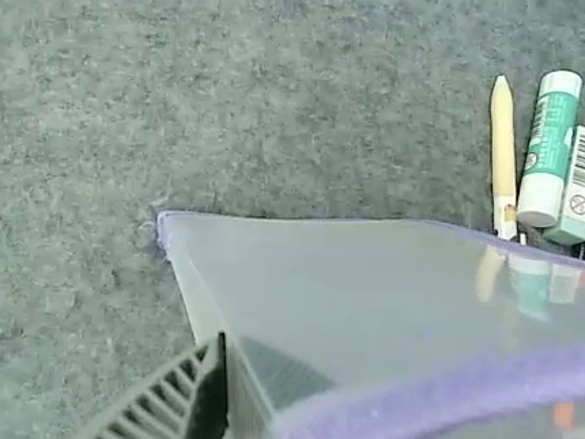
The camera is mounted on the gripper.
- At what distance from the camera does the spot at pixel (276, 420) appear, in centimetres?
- 9.7 centimetres
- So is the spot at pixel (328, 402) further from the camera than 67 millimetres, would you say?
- Yes
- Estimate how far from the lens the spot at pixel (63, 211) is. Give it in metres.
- 0.268 metres
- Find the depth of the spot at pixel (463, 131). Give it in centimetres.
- 32.4 centimetres
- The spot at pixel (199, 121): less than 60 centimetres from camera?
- Yes
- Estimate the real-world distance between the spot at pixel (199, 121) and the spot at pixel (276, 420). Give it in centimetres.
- 21.6 centimetres
